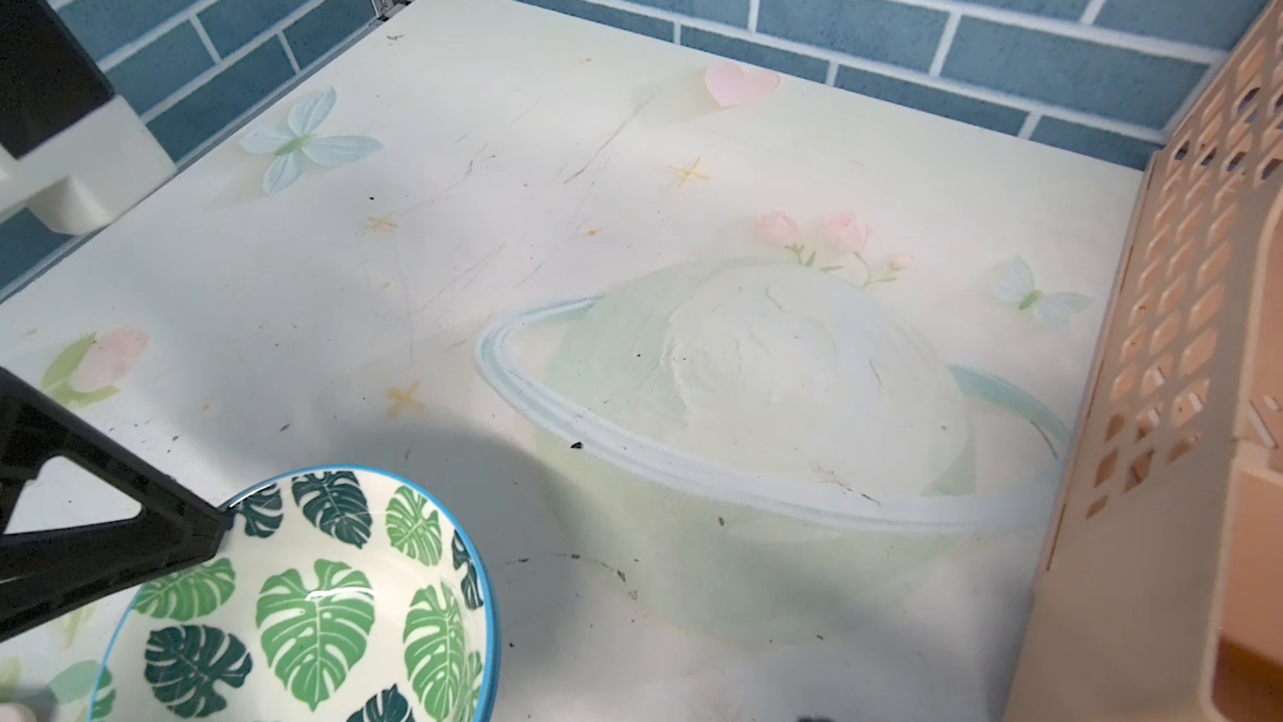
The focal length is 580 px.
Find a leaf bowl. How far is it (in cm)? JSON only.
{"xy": [329, 631], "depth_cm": 22.2}
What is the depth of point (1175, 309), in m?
0.22
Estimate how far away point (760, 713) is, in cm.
21.3
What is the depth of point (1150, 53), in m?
0.31
